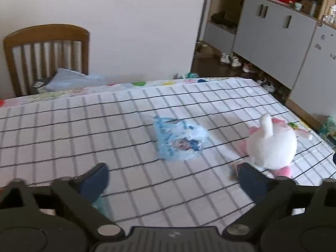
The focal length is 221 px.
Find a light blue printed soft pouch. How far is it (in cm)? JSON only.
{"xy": [179, 139], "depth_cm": 41.7}
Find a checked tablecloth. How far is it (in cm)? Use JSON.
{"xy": [58, 134], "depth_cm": 38.3}
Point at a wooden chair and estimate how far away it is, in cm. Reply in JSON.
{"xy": [46, 55], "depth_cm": 94.3}
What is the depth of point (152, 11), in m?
1.133
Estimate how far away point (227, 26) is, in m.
2.723
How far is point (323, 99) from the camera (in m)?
1.722
